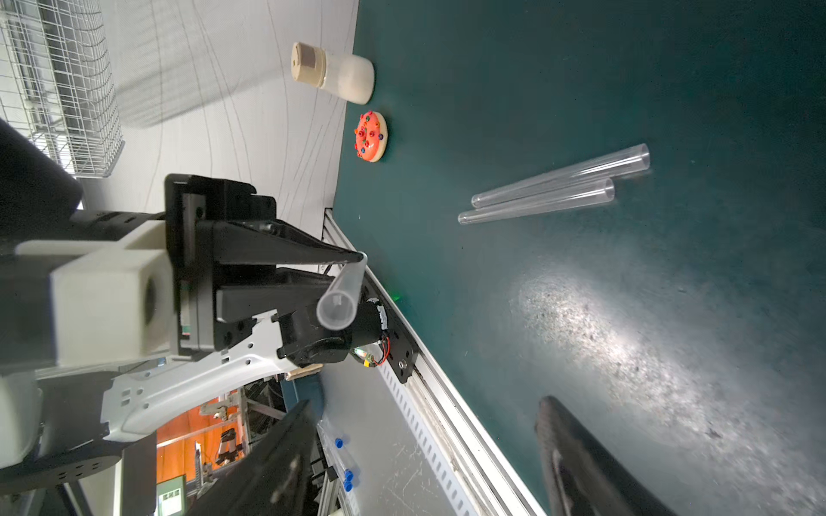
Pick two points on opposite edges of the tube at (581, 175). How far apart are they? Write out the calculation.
Physical span ≈ 14.8 cm
Edge pixels: (474, 207), (649, 155)
Span in pixels = √((649 − 474)² + (207 − 155)²) = 183 px
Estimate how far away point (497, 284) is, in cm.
28.6
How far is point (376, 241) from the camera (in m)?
0.483
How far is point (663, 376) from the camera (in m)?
0.184
